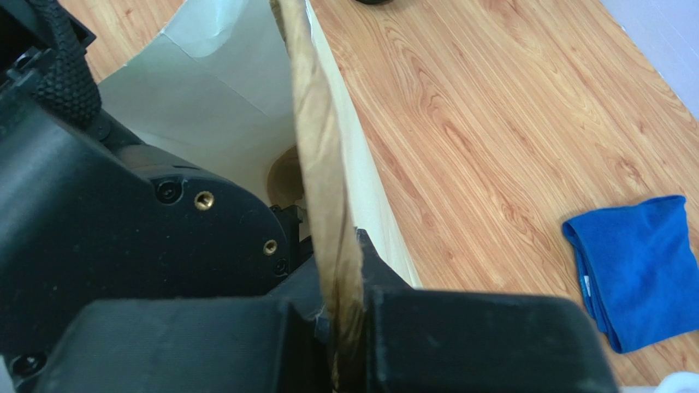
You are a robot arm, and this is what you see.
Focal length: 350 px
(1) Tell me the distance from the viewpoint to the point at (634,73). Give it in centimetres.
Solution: 52.4 cm or so.
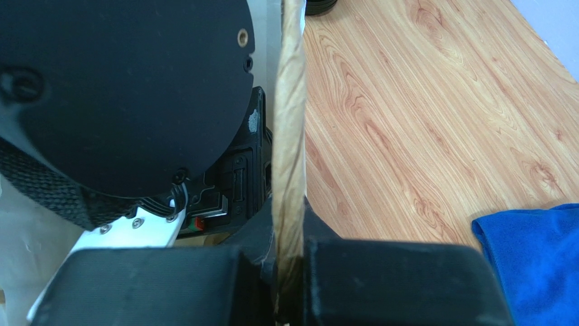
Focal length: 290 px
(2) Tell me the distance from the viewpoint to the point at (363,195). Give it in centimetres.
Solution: 40.2 cm or so.
